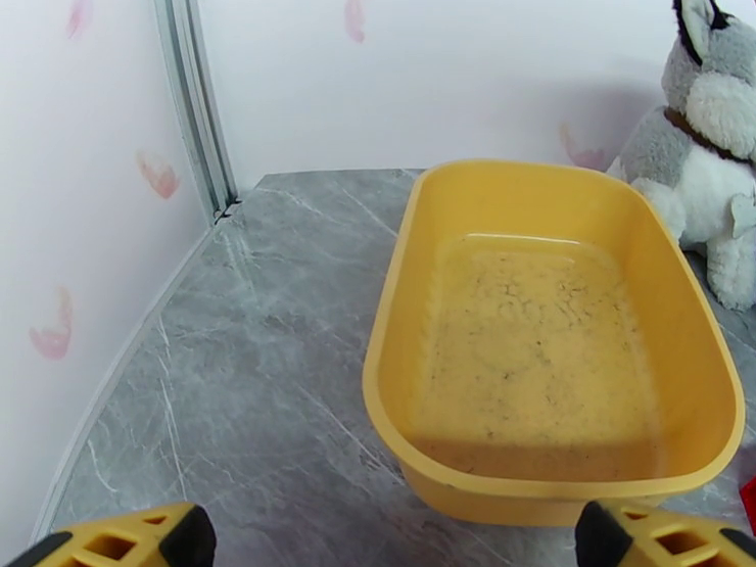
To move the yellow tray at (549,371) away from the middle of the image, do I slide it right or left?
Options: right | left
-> right
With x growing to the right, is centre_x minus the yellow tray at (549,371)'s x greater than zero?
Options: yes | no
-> no
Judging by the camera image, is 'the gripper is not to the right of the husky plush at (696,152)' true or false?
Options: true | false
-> true
